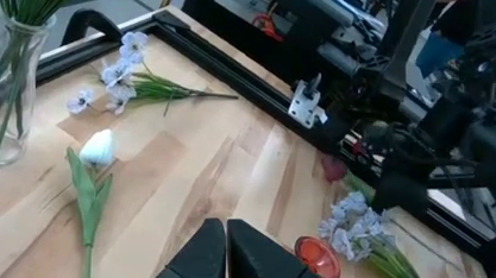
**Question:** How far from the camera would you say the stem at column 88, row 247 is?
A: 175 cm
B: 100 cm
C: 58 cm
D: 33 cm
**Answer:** D

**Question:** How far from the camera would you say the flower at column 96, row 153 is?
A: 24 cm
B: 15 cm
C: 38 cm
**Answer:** C

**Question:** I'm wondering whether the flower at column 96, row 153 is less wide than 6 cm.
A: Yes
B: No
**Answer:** A

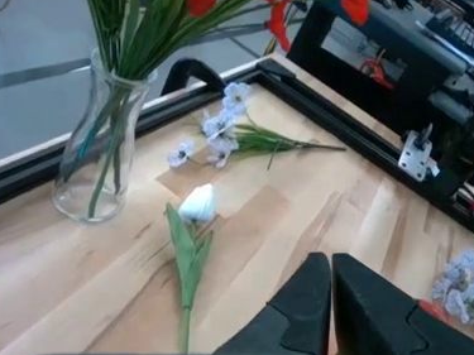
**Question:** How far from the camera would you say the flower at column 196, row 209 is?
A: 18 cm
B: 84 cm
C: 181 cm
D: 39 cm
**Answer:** D

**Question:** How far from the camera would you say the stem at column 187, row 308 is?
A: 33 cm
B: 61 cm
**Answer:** A

